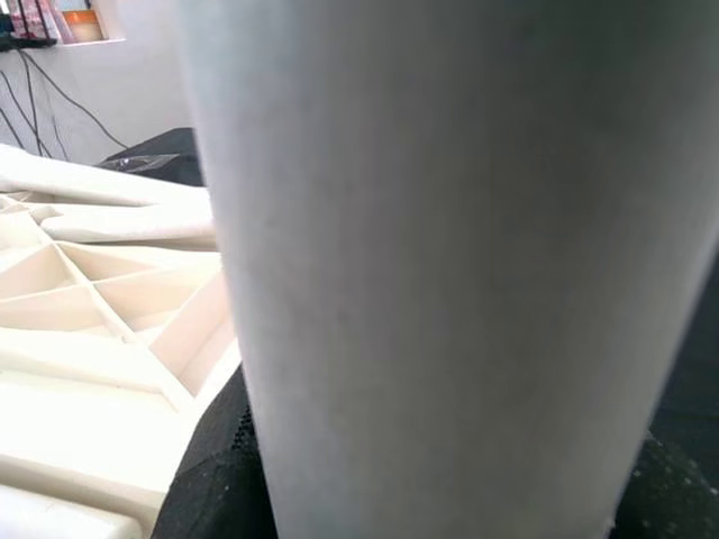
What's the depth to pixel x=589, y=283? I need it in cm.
About 4.4 cm
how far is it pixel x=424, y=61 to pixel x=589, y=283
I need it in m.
About 0.026 m
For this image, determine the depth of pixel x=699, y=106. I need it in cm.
About 3.9 cm
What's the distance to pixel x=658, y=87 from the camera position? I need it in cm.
About 3.8 cm
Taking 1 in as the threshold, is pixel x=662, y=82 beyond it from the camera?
Yep
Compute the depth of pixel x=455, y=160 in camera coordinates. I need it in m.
About 0.039 m
